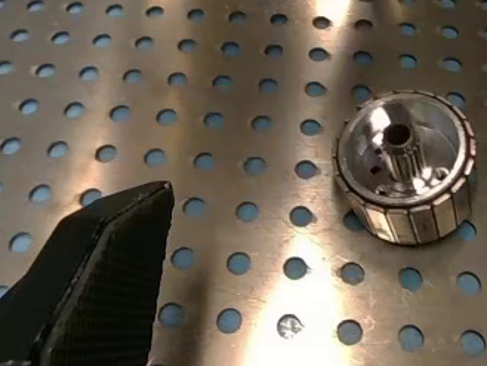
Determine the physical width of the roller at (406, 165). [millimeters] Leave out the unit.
35

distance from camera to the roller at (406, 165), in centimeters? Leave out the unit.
14.9

